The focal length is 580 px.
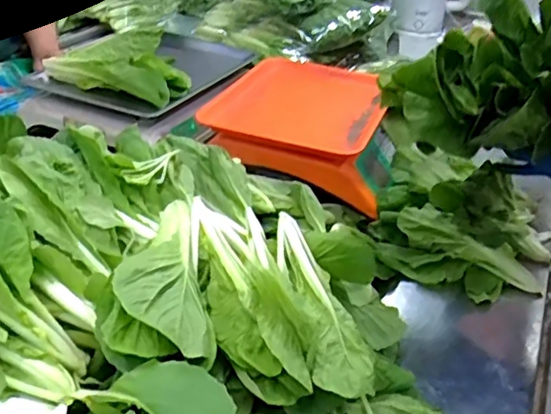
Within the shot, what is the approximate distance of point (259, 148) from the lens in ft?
2.614

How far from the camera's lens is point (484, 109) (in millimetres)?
543

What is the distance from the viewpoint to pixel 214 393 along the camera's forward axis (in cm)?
33.9

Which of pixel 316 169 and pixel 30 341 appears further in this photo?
pixel 316 169

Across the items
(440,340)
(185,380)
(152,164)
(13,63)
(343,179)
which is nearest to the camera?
(185,380)

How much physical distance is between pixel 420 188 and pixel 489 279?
15.0 cm

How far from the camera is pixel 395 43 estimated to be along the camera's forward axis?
139.6 centimetres

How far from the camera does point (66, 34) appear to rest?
1341mm

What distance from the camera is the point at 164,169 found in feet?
1.781

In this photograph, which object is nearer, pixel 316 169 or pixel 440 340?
pixel 440 340

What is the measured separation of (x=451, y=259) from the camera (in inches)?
27.74

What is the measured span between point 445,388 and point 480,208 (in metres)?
0.219

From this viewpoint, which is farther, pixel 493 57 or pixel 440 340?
pixel 440 340

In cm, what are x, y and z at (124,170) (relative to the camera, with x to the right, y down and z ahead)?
(-13.7, -3.3, 52.5)

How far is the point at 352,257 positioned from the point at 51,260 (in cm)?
27.5

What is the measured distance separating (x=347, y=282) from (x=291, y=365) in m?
0.143

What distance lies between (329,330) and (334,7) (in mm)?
772

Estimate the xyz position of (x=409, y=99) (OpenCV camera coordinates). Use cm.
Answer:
(13.3, -10.7, 57.9)

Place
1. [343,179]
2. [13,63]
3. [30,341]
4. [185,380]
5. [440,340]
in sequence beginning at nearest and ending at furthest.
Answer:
[185,380]
[30,341]
[440,340]
[343,179]
[13,63]

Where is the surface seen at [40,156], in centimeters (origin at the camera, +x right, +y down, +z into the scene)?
(-20.1, -4.4, 49.9)

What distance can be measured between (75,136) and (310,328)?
26.9 centimetres

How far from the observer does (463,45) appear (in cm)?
56.3

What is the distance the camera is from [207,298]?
0.482 meters
